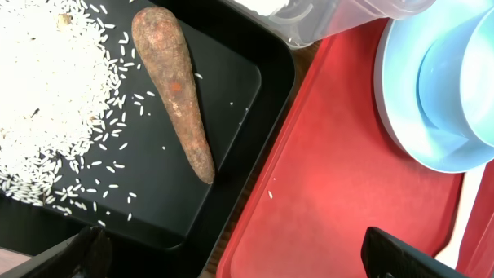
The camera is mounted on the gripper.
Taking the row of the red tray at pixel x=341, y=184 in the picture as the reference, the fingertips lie below it.
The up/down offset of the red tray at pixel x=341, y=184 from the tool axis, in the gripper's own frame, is 6.6 centimetres down.
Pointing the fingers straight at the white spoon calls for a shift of 22.5 centimetres to the right and 15.2 centimetres down.
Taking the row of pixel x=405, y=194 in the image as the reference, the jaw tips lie below it.
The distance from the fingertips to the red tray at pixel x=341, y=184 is 17.9 centimetres.
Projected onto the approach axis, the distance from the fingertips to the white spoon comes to 12.8 centimetres.
